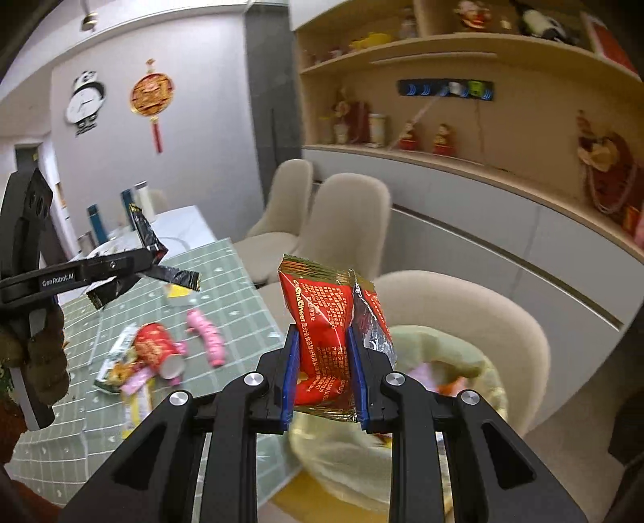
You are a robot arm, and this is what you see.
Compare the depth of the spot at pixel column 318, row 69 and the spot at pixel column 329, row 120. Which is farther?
spot at pixel column 329, row 120
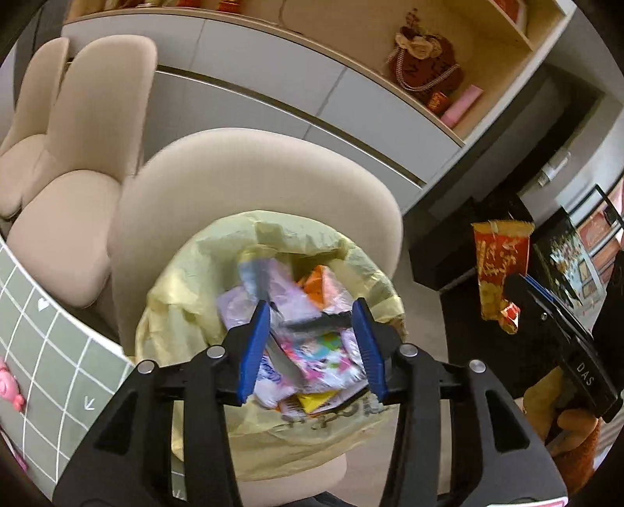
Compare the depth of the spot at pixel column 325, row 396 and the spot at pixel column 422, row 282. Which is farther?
spot at pixel column 422, row 282
